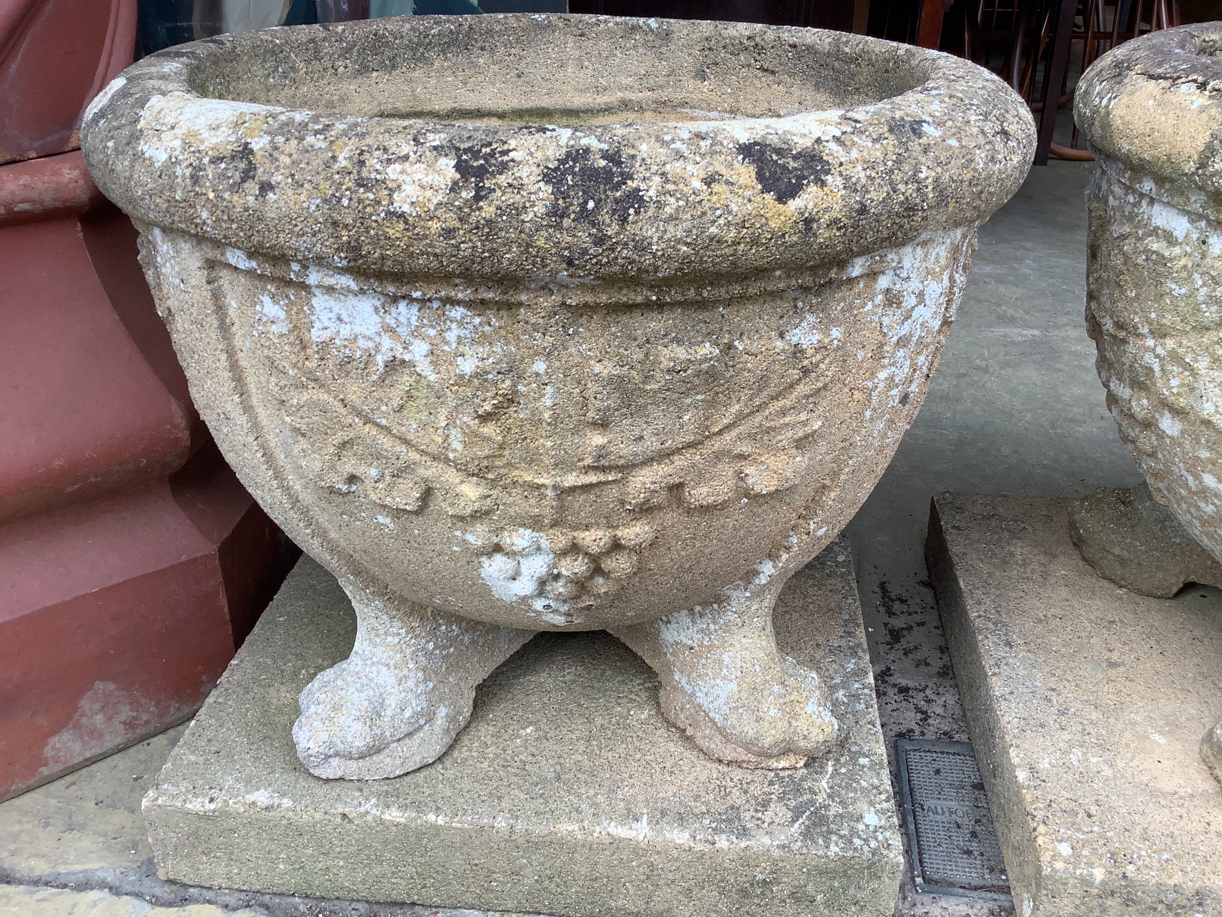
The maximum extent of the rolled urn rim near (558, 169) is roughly 46.5 cm.
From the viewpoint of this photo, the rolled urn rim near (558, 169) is 69.4 cm away.
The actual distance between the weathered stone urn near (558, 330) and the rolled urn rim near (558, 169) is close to 8.3 cm.
